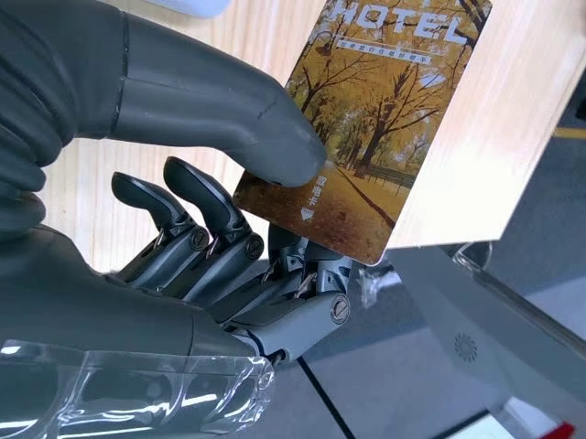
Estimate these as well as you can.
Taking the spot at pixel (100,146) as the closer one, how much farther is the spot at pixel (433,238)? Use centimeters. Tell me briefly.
20.6 cm more distance.
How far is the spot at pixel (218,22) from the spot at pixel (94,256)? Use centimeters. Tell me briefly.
My estimate is 16.7 cm.
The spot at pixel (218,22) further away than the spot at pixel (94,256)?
No
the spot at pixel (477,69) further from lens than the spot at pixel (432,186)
No
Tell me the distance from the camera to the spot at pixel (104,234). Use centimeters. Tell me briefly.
26.2 cm, roughly.
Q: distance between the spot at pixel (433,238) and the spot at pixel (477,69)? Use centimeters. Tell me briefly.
Estimated: 18.5 cm.
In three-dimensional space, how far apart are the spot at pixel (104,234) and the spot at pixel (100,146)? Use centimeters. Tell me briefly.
Estimated: 6.0 cm.
